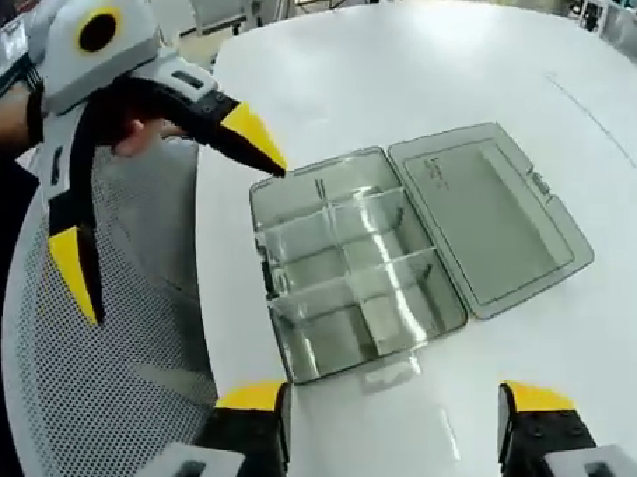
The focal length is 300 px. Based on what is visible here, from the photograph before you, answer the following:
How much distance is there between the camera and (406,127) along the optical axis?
12.25 inches

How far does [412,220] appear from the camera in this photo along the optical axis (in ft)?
0.702

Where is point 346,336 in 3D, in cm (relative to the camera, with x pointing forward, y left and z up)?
(21.1, -1.9, -7.3)

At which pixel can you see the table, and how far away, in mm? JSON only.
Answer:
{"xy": [585, 333], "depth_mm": 160}

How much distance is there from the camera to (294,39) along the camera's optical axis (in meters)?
0.513

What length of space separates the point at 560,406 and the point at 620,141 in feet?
1.546

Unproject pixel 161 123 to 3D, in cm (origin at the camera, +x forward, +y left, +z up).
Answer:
(18.9, 12.3, 8.5)

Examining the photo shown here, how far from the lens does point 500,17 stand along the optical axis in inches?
20.45

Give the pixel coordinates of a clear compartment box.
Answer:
(361, 277)

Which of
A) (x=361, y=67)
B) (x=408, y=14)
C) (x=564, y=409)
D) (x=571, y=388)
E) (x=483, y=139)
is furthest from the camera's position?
(x=408, y=14)

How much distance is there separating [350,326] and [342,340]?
0.041 ft

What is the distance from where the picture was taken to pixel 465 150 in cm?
23.5

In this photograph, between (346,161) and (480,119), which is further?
(480,119)

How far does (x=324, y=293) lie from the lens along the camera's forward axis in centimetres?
18.8

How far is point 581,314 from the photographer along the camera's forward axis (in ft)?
0.556

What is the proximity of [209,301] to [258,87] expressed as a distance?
13.31 inches

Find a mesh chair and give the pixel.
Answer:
(123, 375)

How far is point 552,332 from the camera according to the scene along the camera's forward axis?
172 mm

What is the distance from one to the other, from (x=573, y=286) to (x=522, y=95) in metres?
0.303

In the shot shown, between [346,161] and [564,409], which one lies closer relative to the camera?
[564,409]
